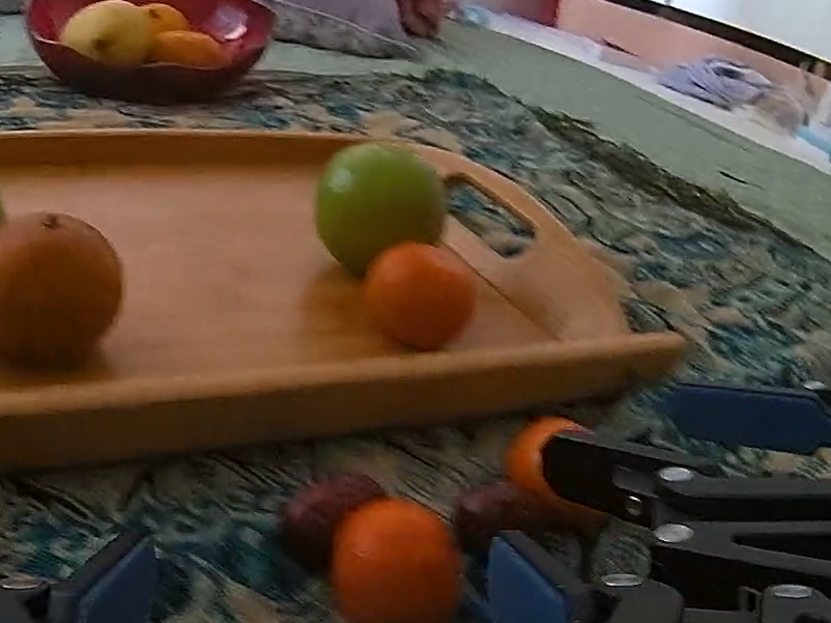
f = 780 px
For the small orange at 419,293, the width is 42 millimeters.
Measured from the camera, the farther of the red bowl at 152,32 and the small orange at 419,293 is the red bowl.
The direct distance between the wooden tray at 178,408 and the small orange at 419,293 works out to 104 millimeters.
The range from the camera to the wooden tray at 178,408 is 212 millimeters.
